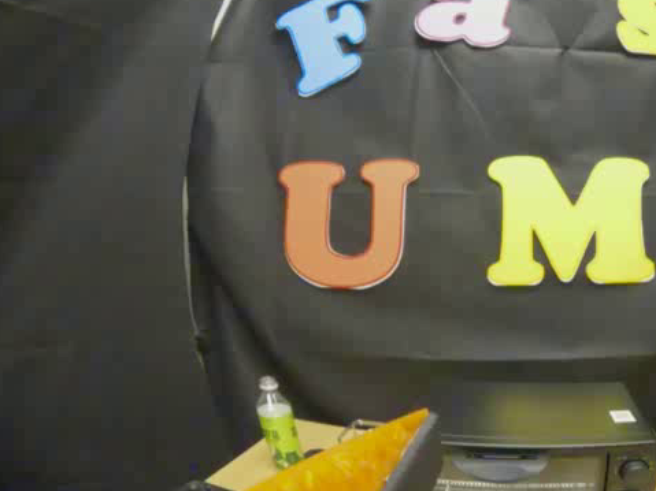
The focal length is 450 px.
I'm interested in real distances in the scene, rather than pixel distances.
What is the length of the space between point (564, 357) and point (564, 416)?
12.12 inches

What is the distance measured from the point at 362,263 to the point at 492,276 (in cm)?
27.2

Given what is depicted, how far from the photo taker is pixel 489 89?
0.90 m

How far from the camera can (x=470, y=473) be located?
0.43 metres

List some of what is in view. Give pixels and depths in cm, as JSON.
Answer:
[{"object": "black toaster oven", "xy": [540, 458], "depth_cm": 41.6}, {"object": "small green bottle", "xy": [275, 420], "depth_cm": 69.2}]

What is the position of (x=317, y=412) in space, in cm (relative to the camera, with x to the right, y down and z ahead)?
(-5.7, 42.0, 96.9)

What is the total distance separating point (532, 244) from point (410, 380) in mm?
407

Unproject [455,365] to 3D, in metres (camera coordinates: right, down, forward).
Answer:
(0.237, 0.274, 0.833)

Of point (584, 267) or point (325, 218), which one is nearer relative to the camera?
point (584, 267)

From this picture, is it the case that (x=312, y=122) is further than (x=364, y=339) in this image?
Yes

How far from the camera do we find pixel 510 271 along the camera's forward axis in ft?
2.71

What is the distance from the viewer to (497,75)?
893 millimetres

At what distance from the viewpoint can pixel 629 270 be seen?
0.72 m

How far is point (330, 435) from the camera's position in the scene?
875mm

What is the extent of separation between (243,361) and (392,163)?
0.63m

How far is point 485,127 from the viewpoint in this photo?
0.89 meters

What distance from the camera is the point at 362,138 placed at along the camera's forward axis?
99.3cm

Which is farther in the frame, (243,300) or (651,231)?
(243,300)
